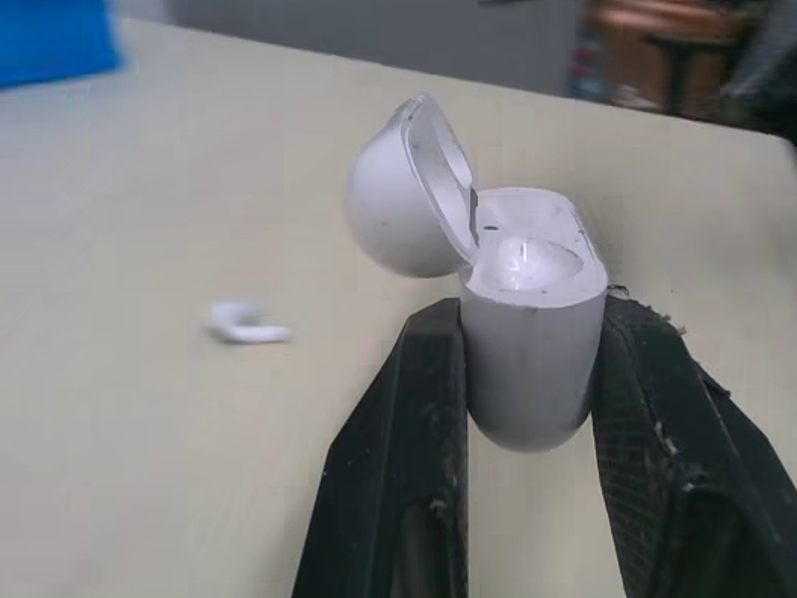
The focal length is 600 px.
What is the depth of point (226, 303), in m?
0.247
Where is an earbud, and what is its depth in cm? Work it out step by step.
Position in the image: (247, 329)
Opposite edges: (210, 319), (285, 326)
Size in pixels = sqrt((285 - 210)^2 + (326 - 319)^2) = 75 px
Actual size ≈ 2.9 cm
Distance = focal length * actual size / size in pixels = 600 * 2.9 / 75 = 23.2 cm
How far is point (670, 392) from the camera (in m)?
0.067
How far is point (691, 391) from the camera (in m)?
0.068
